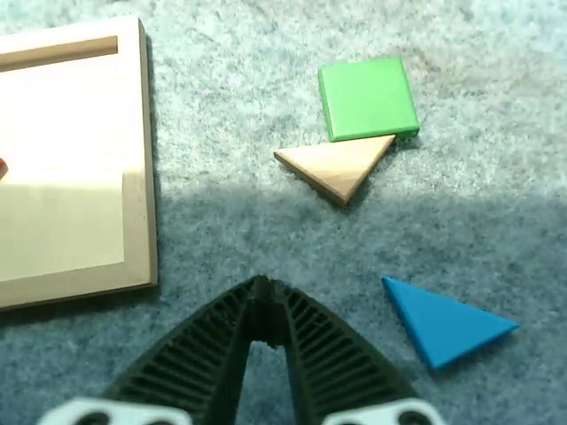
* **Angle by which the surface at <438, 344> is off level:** 2 degrees
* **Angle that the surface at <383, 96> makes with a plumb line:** 90 degrees
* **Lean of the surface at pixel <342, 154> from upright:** 88 degrees
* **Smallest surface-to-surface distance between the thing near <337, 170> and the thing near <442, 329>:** 3.0 centimeters
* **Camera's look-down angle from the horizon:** 73 degrees
